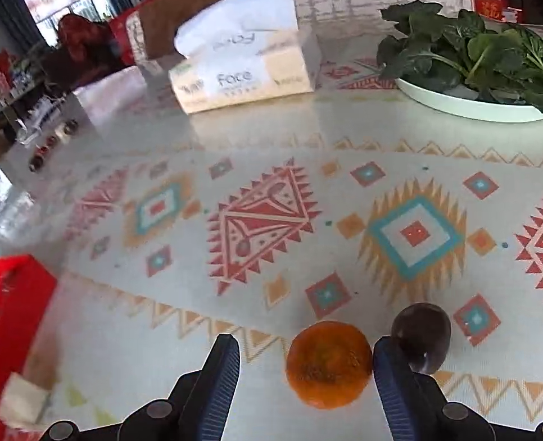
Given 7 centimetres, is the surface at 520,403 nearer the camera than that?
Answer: no
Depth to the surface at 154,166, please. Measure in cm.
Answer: 30.9 centimetres
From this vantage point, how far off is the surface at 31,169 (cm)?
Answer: 45.8 centimetres
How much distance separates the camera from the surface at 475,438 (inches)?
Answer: 2.2 inches
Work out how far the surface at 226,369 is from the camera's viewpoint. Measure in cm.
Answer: 10.1 centimetres
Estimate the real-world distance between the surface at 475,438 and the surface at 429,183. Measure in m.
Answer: 0.161 metres
